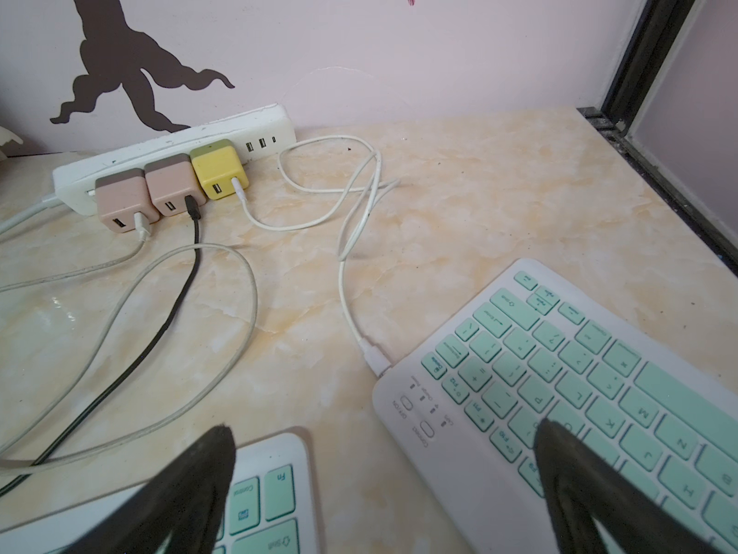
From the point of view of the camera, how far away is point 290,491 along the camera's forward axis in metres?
0.16

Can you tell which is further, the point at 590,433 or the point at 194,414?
the point at 194,414

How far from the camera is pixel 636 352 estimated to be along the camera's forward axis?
7.08 inches

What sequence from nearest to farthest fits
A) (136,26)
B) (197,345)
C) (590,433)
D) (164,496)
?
(164,496) → (590,433) → (197,345) → (136,26)

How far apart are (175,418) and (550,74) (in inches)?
20.24

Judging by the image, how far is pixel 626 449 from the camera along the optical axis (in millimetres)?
152

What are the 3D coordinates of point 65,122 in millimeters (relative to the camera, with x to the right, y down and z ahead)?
(-411, -196, 434)

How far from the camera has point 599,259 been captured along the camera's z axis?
0.23m

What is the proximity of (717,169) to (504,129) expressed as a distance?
203 mm

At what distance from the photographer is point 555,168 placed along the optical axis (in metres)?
0.31

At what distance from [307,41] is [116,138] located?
301 mm

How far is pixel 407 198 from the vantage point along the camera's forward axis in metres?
0.30

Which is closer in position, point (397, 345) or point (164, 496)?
point (164, 496)

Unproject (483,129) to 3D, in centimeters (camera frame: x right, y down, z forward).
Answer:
(14.0, -16.9, 36.7)

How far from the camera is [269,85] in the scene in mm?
401

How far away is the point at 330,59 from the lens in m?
0.38

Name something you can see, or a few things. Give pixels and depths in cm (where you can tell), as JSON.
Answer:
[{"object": "black cable", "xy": [197, 240]}, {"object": "white lead", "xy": [373, 357], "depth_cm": 19.9}]

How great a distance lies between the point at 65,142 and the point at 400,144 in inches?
18.65
